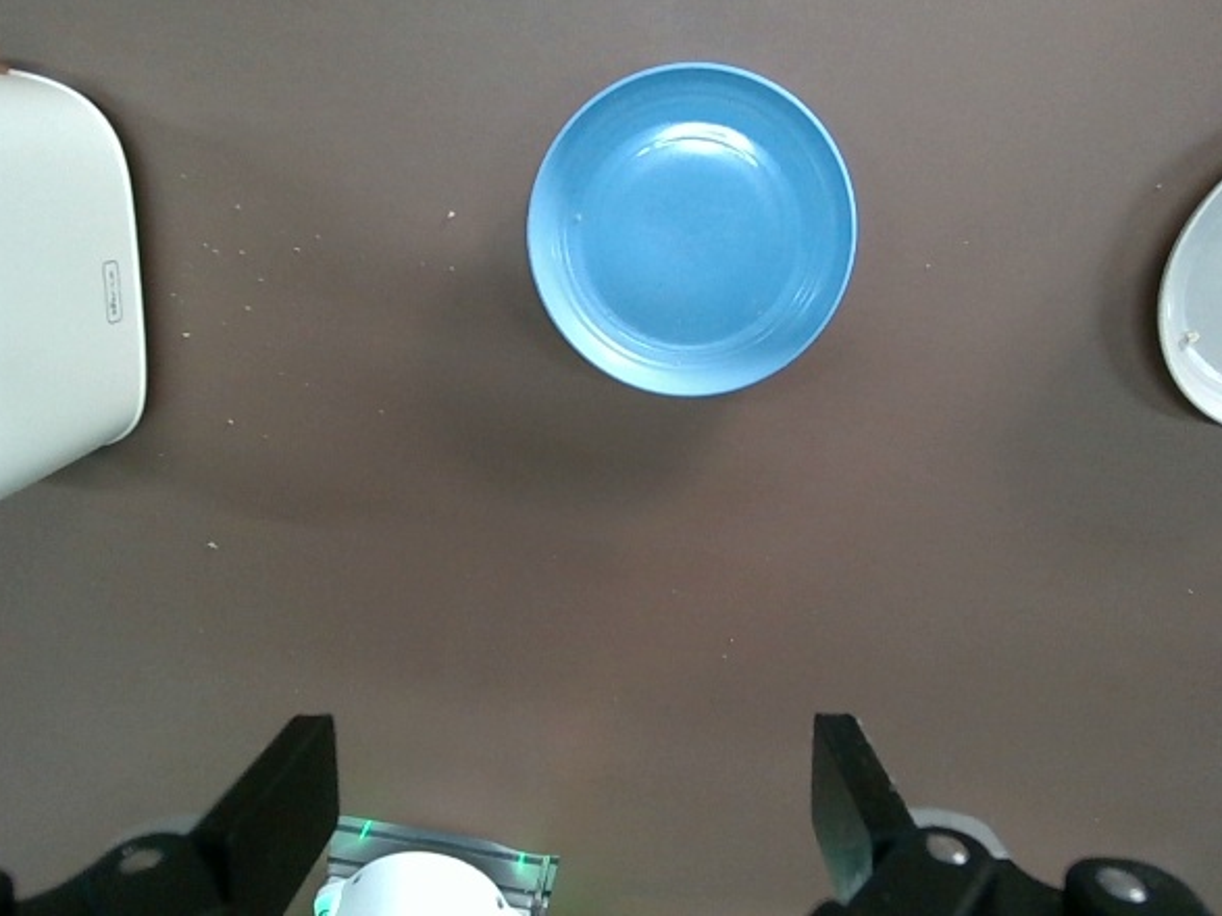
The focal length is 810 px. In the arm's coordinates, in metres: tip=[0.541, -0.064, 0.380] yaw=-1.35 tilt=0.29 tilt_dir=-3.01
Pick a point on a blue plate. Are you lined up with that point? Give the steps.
Blue plate: pixel (694, 227)
Going straight down, the gripper lands at: (626, 305)
Offset right in the image ≈ 0.043 m
Offset up in the image ≈ 0.048 m
Image right, in the arm's axes = (cos(yaw), sin(yaw)) = (cos(-1.35), sin(-1.35)) = (0.219, -0.976)
Image up, in the arm's axes = (-sin(yaw), cos(yaw)) = (0.976, 0.219)
Move = offset right × image right + offset up × image up = 0.043 × (0.219, -0.976) + 0.048 × (0.976, 0.219) = (0.056, -0.031) m
Target = tip + move = (0.541, -0.064) + (0.056, -0.031) = (0.597, -0.095) m
Length of the move = √(0.056² + (-0.031)²) = 0.064 m
Lined up (within 0.02 m)? 0.064 ≥ 0.02, so no
